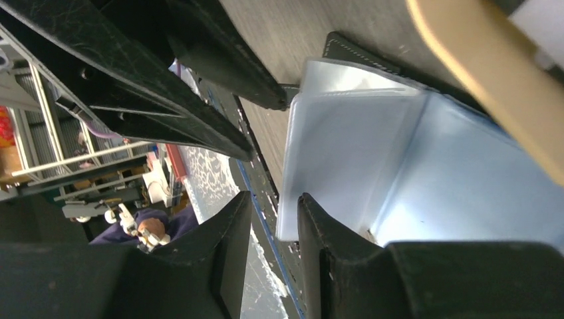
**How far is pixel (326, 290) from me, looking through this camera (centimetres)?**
Close to 6.1 centimetres.

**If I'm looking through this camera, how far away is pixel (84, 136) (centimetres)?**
351.0 centimetres or so.

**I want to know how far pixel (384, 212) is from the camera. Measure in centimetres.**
Its depth is about 16.3 centimetres.

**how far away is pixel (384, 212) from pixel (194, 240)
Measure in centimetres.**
The distance is about 11.7 centimetres.

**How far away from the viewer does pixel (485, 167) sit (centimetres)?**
Depth: 11.0 centimetres.

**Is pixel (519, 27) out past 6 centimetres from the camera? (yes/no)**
yes

